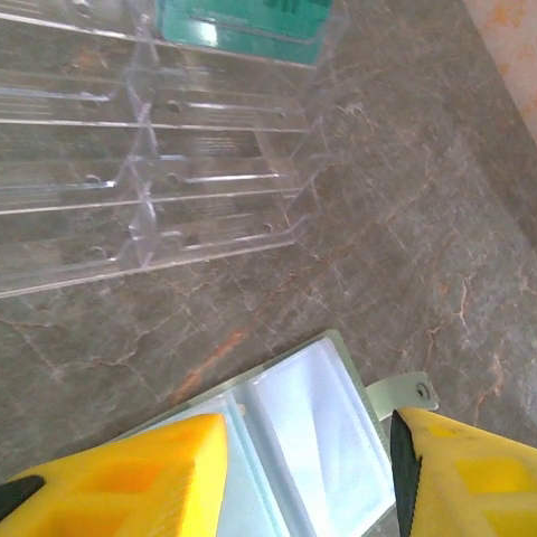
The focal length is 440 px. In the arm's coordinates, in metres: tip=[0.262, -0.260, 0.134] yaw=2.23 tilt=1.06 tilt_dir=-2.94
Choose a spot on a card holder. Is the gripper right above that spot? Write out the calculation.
Card holder: pixel (298, 408)
Spot straight below the gripper: (131, 455)
Error right in the picture ≈ 0.075 m
Error up in the picture ≈ 0.024 m
Picture right, in the arm's axes = (cos(yaw), sin(yaw)) = (cos(2.23), sin(2.23)) = (-0.612, 0.790)
Picture up, in the arm's axes = (-sin(yaw), cos(yaw)) = (-0.790, -0.612)
Move = error right * picture right + error up * picture up = 0.075 * (-0.612, 0.790) + 0.024 * (-0.790, -0.612) = (-0.065, 0.045) m
Target = tip + move = (0.262, -0.260) + (-0.065, 0.045) = (0.197, -0.215) m
Distance to move = sqrt((-0.065)^2 + 0.045^2) = 0.079 m
Lined up (within 0.02 m)? 0.079 >= 0.02, so no
